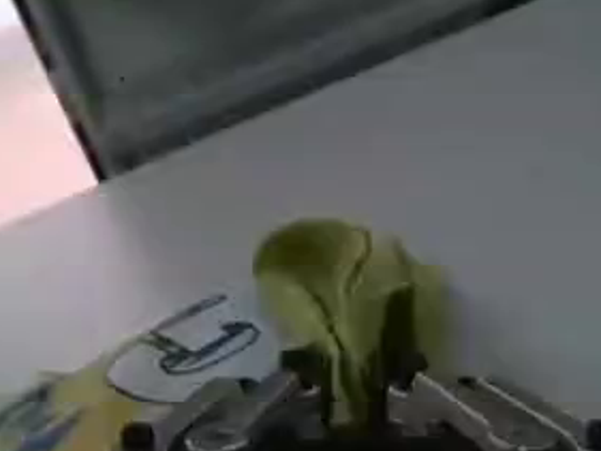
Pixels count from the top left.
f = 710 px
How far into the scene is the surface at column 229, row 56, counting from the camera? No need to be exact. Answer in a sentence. Looking through the camera, the surface at column 229, row 56 is about 133 centimetres away.
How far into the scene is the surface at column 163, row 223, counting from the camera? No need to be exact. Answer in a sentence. Looking through the camera, the surface at column 163, row 223 is about 48 centimetres away.
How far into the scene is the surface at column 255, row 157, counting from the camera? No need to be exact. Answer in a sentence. Looking through the camera, the surface at column 255, row 157 is about 54 centimetres away.
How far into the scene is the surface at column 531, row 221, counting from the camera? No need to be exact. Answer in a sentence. Looking through the camera, the surface at column 531, row 221 is about 32 centimetres away.
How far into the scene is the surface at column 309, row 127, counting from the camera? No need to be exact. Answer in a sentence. Looking through the camera, the surface at column 309, row 127 is about 56 centimetres away.
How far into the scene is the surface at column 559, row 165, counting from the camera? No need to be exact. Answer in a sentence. Looking through the camera, the surface at column 559, row 165 is about 35 centimetres away.
